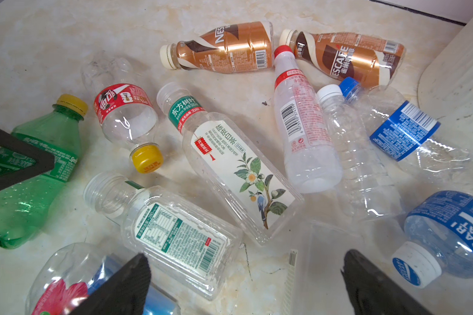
Is the green bottle at pixel (7,217) on the left-hand side of the gripper? Answer yes or no. Answer: Yes.
Is 6.5cm forward too short, in the sense that the gripper's fingertips would stop short of the white red-capped bottle at pixel (312,166)? Answer yes or no. Answer: Yes.
The red label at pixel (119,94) won't move. To reach it, does the green bottle at pixel (7,217) go up or down in the image? Answer: up
Left or right: which lateral move takes the gripper toward the red label? Answer: left
Are the gripper's fingertips right or left of the white red-capped bottle at pixel (312,166) from this viewpoint? Answer: left
